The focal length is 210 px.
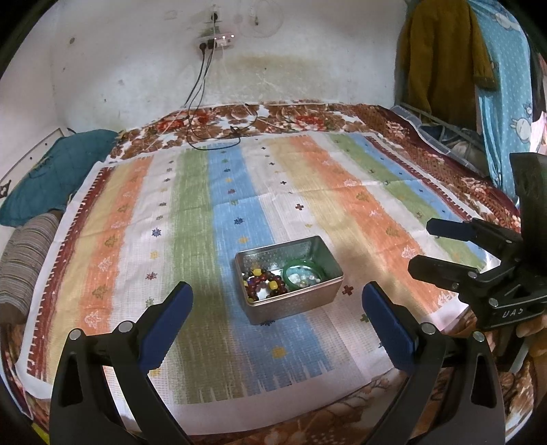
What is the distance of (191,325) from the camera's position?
0.270m

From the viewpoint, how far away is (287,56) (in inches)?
32.34

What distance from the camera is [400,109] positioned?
1.052 meters

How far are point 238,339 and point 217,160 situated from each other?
55.5cm

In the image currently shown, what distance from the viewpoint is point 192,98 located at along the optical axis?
0.854 metres

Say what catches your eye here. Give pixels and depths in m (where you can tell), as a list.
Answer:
- striped cloth [191,219]: 0.445 m
- bead bracelet [265,282]
- metal tin [309,299]: 0.280 m

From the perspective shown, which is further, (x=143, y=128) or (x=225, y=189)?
(x=143, y=128)

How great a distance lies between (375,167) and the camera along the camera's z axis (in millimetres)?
681

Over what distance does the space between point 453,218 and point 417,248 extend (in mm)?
260

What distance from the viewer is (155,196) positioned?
1.653ft

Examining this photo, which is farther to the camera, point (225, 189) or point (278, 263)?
point (225, 189)

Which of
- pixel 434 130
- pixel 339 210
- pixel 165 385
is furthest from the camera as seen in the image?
pixel 434 130

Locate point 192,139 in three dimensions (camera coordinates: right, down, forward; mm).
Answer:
(-353, -363, 778)

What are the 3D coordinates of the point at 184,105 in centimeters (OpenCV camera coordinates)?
(-46.7, -60.9, 86.1)

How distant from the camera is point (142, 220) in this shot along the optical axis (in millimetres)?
434

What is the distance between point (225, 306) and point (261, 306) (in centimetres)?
8.1

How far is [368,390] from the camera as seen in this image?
0.191 m

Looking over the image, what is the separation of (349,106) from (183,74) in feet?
3.051
